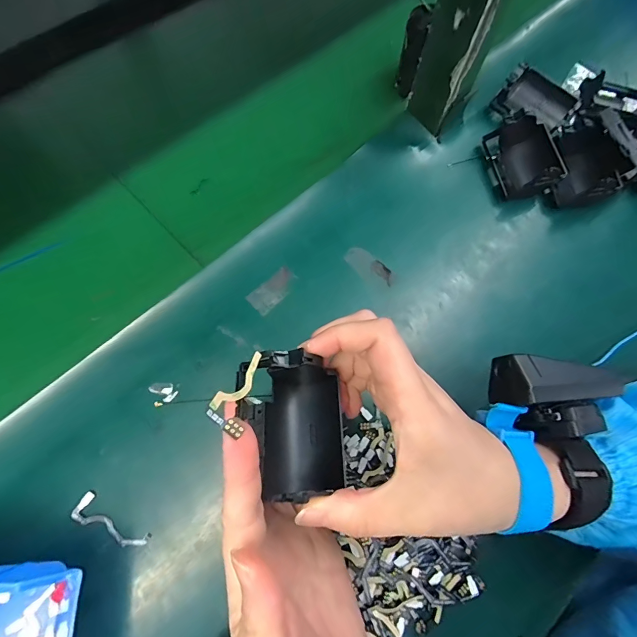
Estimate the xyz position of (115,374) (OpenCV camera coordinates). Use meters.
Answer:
(-0.153, 0.042, 0.278)

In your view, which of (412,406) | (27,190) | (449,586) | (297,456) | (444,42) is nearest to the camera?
(412,406)

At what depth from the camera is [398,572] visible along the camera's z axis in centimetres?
24.7

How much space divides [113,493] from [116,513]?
0.013 meters

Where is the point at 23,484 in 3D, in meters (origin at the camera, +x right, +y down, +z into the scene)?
(-0.205, 0.115, 0.256)

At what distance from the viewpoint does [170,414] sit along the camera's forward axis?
0.275 m

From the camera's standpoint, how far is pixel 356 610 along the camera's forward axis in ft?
0.651

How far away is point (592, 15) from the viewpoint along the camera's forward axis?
651mm

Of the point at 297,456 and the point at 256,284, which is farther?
the point at 256,284

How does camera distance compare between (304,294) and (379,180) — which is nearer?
(304,294)

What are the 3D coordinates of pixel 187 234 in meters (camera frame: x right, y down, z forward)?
(-0.137, -0.088, 0.386)

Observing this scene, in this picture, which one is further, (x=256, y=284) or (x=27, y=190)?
(x=27, y=190)

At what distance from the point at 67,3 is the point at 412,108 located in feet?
2.124

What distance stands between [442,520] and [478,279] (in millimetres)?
221

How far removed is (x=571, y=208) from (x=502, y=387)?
0.244m

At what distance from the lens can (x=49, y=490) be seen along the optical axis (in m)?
0.257

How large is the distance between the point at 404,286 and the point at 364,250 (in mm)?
48

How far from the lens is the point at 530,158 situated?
35.7 cm

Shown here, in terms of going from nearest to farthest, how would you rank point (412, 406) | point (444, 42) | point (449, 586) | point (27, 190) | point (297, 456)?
1. point (412, 406)
2. point (297, 456)
3. point (449, 586)
4. point (444, 42)
5. point (27, 190)

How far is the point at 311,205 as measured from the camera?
338 mm

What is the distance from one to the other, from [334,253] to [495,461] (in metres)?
0.205

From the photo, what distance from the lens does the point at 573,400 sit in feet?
0.670

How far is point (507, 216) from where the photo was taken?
353 millimetres
